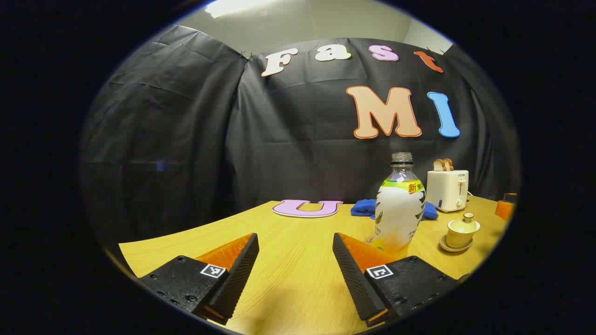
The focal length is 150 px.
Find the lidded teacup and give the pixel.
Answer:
[462, 230]

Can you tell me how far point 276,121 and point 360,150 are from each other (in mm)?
631

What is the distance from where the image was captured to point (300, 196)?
100.1 cm

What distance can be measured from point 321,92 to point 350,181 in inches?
28.71

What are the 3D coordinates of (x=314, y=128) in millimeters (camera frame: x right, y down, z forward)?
(108, -318, 954)

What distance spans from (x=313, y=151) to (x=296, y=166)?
16.0 cm

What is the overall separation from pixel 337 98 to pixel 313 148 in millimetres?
446

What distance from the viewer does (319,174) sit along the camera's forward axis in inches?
37.84

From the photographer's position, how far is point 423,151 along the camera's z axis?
0.760 m

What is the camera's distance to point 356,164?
2.934ft

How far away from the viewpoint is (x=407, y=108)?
0.764 m

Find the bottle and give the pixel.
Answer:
(399,209)

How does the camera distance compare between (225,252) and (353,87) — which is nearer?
(225,252)

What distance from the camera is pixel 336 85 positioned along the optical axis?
88.9 cm

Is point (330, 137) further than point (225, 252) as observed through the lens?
Yes

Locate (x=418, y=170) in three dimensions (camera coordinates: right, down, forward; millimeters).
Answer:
(815, 3, 778)

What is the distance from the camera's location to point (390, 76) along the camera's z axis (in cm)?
76.7

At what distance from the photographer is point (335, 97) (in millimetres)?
901
